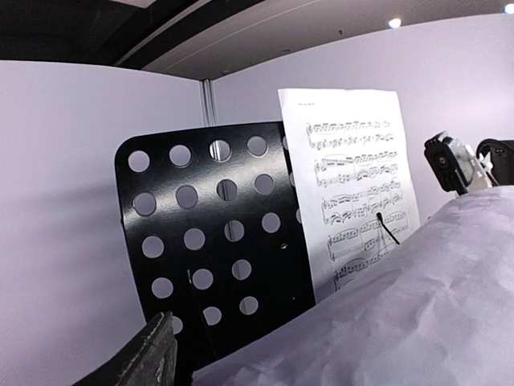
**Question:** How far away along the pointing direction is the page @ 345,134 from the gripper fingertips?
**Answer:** 27.6 centimeters

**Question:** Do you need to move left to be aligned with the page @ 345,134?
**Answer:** Nope

